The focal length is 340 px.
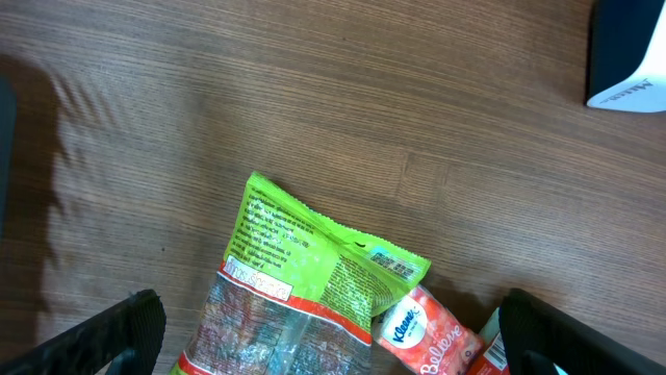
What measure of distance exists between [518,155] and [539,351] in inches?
9.88

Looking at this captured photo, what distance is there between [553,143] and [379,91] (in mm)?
165

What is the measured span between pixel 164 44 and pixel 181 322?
0.21m

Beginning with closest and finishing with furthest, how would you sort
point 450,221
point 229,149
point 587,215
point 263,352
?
point 263,352 → point 229,149 → point 450,221 → point 587,215

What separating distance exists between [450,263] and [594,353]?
225 mm

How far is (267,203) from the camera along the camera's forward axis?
22.5 centimetres

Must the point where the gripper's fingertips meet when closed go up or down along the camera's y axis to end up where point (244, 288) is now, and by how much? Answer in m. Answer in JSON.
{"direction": "down", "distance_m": 0.033}

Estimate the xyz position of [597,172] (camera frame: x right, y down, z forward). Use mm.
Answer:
(241, -14, 305)

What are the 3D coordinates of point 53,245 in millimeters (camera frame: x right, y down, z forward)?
(-197, 40, 234)

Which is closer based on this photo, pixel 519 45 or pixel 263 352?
pixel 263 352

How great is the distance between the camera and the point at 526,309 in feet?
0.27

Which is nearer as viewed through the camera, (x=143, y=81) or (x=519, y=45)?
(x=143, y=81)

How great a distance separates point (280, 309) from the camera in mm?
226

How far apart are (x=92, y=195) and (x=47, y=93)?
78 mm

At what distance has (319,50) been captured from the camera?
267 mm

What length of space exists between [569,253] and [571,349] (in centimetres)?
28.4

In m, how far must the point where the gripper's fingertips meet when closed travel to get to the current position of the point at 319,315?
0.14

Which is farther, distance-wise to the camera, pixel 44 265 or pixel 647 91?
pixel 647 91

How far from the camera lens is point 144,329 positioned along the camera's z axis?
8.5cm

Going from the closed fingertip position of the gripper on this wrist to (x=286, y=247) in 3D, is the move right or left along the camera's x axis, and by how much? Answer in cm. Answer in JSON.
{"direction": "left", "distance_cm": 3.0}

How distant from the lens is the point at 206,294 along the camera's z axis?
25.0cm

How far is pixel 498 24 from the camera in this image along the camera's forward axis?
0.29 m

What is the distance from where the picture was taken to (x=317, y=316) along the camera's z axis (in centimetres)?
22.4

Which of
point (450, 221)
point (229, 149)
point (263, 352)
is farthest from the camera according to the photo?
point (450, 221)

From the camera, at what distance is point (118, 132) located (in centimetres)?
24.3

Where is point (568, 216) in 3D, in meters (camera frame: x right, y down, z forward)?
(0.210, 0.025, 0.299)

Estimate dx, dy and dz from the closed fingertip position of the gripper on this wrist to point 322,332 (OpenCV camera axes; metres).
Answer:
(-0.007, 0.064, 0.133)
